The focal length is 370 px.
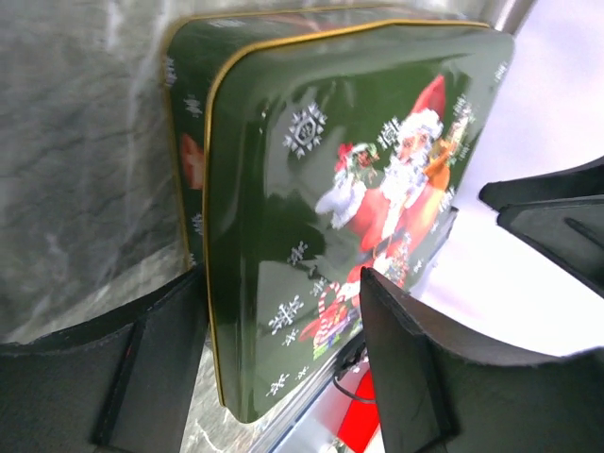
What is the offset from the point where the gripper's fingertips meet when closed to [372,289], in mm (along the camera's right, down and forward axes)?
(30, 3, -23)

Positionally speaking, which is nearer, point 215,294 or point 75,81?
point 75,81

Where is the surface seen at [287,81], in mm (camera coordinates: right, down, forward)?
(-3, -36, 90)

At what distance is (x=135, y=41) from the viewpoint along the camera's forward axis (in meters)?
0.108

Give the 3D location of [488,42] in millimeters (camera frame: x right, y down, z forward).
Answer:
(82, -81, 159)

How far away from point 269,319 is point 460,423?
82 millimetres

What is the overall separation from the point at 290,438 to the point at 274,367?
0.388 metres

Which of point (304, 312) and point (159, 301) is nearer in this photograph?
point (159, 301)

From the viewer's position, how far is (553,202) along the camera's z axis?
215 mm

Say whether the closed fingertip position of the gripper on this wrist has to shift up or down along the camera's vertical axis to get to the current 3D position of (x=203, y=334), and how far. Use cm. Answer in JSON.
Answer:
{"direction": "down", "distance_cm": 2.1}

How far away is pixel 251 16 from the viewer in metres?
0.125

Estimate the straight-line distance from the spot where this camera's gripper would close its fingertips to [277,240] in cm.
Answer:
3.8

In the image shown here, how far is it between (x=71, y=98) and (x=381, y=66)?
0.089m

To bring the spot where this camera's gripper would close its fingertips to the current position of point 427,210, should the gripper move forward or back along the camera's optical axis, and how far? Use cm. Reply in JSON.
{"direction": "forward", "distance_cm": 4.8}

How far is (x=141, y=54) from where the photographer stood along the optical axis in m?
0.111

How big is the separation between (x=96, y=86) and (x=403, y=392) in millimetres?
117

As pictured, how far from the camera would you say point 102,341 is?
0.237ft

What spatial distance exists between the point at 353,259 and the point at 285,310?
1.51 inches

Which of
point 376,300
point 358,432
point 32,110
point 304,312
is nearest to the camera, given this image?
point 32,110

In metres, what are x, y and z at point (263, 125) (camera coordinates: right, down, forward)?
(-0.009, -0.025, 0.089)

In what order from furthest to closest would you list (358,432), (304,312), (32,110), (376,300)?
(358,432) > (304,312) > (376,300) > (32,110)

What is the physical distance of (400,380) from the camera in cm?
9.1

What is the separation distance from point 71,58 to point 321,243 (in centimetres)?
9.2

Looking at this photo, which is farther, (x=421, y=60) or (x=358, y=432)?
(x=358, y=432)

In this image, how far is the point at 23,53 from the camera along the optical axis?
0.291ft

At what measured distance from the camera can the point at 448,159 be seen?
0.182 metres

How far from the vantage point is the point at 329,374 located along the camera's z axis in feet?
1.633
